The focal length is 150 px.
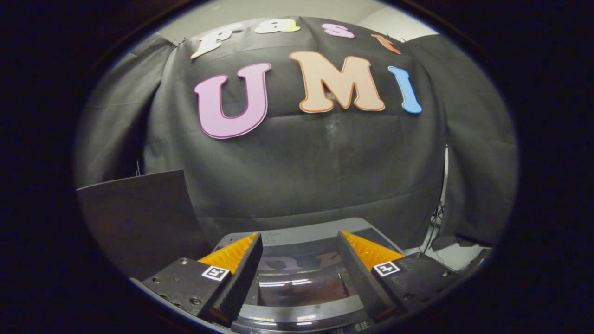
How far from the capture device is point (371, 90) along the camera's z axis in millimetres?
434

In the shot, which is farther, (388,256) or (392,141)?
(392,141)

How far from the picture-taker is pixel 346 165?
0.462 m

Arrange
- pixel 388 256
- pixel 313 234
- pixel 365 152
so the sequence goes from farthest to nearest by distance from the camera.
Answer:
pixel 365 152, pixel 313 234, pixel 388 256

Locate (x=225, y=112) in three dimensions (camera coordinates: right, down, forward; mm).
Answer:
(-234, -217, 394)

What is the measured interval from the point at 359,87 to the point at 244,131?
0.425m

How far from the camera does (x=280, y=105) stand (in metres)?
0.408

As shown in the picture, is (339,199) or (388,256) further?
(339,199)

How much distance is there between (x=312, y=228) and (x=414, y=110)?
689 millimetres

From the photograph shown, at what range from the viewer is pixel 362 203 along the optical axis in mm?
491

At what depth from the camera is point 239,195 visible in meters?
0.431

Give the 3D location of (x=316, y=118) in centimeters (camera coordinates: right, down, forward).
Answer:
(4.6, -18.6, 42.9)

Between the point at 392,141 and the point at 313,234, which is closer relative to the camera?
the point at 313,234

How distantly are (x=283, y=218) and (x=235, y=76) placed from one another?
567mm

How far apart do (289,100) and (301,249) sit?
0.457m

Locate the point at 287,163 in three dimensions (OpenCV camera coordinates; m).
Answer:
(-0.039, -0.033, 0.437)

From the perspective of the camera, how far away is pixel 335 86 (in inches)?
16.33

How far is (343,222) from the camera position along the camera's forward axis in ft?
1.225

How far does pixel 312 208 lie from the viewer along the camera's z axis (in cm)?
46.7

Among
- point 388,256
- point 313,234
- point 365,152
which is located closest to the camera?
point 388,256

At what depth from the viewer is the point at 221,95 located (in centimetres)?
38.2

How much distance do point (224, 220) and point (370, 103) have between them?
0.681m

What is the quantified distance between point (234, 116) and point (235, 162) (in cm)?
16.2
